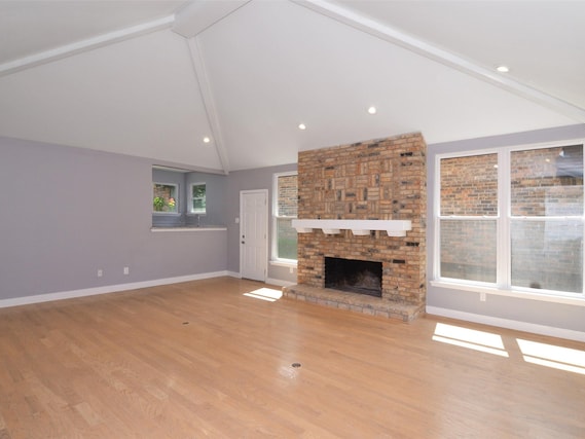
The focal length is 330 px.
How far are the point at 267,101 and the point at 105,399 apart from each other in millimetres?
4111

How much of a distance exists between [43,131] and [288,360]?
497cm

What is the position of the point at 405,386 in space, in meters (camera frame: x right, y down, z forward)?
(0.94, 1.38, 2.68)

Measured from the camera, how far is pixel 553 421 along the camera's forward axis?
86.3 inches

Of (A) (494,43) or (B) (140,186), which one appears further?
(B) (140,186)

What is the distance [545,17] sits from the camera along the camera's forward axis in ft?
6.85

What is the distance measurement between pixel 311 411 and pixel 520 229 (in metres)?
3.49

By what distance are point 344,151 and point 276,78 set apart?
5.33ft

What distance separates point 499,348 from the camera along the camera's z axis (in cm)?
345

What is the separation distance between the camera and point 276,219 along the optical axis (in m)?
6.83

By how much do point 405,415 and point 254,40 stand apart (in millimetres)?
4117

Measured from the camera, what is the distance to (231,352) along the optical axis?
11.2 ft

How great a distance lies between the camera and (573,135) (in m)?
3.67

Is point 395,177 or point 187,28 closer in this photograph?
point 187,28

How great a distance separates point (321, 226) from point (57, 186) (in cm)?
432

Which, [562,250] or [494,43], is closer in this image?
[494,43]

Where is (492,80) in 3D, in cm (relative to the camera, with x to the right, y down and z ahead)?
(199, -137, 317)

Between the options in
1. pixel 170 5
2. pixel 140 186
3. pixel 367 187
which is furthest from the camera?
pixel 140 186

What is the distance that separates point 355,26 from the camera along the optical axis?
319 cm

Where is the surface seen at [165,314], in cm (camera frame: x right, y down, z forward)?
(-181, 135, 473)

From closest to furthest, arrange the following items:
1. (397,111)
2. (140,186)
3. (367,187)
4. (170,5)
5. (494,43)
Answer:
(494,43) → (170,5) → (397,111) → (367,187) → (140,186)

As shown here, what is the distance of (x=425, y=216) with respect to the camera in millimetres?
4704

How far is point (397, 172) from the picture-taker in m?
4.76
